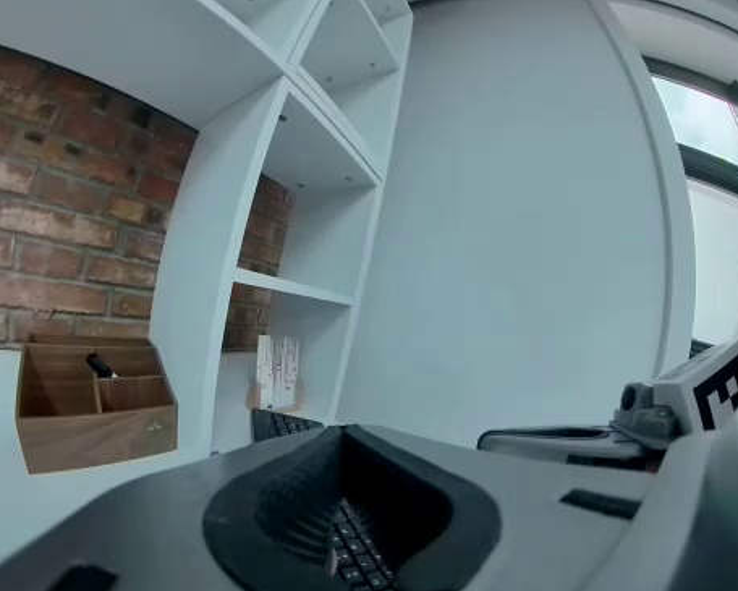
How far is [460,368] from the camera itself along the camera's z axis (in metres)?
0.666

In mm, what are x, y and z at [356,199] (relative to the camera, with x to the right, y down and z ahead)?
(-22, -198, 490)

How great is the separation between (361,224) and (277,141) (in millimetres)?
218

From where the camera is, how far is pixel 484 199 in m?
0.698

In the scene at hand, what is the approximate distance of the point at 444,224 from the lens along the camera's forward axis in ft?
2.451

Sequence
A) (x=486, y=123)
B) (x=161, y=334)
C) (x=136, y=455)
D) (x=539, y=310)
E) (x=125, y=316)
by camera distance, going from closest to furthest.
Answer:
(x=136, y=455) < (x=161, y=334) < (x=125, y=316) < (x=539, y=310) < (x=486, y=123)

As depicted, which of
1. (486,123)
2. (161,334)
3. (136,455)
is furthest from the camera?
(486,123)

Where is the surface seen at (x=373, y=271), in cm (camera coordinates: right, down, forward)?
(1.4, -8.4, 83.7)

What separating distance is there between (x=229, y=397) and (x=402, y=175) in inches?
33.75

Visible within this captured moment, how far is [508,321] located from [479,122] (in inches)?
26.21

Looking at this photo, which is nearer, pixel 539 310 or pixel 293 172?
pixel 293 172

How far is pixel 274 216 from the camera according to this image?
2.039ft

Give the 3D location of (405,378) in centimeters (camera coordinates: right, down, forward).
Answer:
(11.6, 25.4, 73.4)

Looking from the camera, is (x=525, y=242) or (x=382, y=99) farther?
(x=525, y=242)

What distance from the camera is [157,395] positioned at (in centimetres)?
24.6

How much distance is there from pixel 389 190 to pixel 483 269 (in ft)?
1.409

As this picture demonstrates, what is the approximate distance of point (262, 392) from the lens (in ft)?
1.292

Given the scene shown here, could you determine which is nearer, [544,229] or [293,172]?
[293,172]

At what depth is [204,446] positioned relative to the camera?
215mm

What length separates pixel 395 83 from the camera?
0.497 metres

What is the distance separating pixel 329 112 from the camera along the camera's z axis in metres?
0.315

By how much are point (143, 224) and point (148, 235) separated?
0.95 inches

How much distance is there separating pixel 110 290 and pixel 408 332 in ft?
2.466
